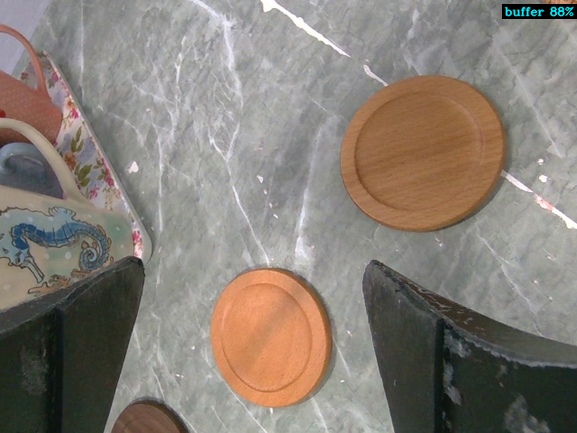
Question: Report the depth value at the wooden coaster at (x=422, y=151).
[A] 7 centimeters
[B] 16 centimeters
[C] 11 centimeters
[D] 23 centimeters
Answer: D

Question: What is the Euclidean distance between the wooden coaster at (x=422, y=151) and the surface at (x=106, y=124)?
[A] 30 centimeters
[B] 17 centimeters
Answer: A

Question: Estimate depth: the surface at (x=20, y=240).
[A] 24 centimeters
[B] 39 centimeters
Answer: A

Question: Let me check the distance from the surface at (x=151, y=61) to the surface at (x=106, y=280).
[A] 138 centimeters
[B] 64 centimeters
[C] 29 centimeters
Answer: C

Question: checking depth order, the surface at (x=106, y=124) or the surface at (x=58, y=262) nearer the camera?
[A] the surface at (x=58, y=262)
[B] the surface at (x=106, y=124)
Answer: A

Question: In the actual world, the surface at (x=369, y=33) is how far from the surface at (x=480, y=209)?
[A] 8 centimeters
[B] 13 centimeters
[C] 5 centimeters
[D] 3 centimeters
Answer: B

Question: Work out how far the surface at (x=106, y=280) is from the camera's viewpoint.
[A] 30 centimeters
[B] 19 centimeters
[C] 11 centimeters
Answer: C

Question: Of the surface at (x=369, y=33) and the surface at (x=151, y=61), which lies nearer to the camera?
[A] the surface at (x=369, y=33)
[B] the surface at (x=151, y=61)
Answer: A

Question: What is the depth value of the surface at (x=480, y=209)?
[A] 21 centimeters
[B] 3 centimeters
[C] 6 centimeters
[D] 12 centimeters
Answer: A

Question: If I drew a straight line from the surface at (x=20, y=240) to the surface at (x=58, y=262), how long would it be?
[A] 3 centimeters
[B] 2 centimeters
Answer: A

